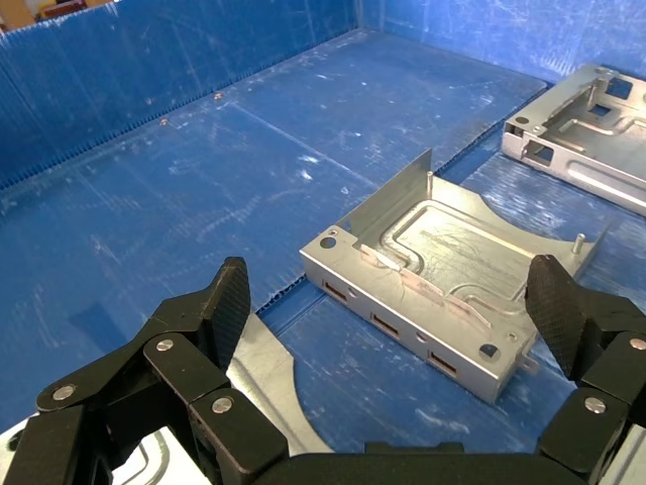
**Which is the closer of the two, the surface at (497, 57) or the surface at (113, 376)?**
surface at (113, 376)

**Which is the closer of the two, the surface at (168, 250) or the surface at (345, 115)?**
surface at (168, 250)

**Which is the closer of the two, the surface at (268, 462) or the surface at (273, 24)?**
surface at (268, 462)

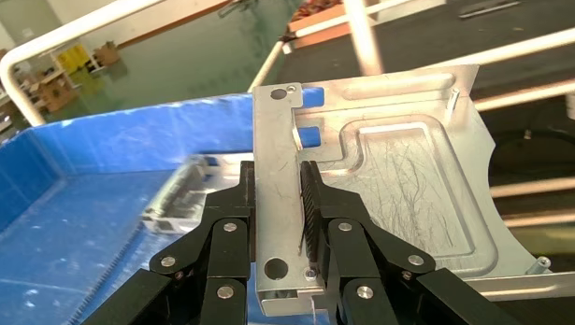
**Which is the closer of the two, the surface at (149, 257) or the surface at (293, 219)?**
surface at (293, 219)

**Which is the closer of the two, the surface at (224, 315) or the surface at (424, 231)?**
surface at (224, 315)

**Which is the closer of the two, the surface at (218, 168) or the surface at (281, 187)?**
surface at (281, 187)

